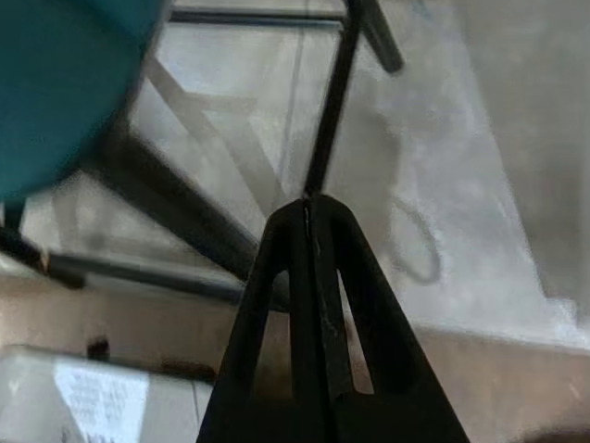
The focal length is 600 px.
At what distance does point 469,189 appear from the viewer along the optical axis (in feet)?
2.49

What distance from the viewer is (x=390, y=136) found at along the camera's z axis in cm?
80.5

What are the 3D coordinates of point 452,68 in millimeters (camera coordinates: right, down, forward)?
(208, -203, 807)

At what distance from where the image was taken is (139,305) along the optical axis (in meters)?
0.83

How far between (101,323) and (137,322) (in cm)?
5.8

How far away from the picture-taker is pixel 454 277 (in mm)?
736

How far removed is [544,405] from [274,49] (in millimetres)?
593

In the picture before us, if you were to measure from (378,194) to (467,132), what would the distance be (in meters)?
0.14

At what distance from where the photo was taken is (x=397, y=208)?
30.60 inches

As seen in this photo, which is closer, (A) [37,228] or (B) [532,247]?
(B) [532,247]

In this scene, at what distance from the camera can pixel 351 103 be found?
2.742ft

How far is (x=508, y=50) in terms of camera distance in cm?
79.3

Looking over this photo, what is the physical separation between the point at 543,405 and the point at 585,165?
0.29m

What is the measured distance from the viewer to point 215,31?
925mm

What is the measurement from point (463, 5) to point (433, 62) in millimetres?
92

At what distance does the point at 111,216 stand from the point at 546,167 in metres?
0.60

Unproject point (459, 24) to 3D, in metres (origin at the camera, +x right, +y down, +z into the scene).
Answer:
(0.221, -0.265, 0.821)

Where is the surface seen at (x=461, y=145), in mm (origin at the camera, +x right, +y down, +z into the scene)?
(212, -96, 776)

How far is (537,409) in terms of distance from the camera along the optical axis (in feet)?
2.22
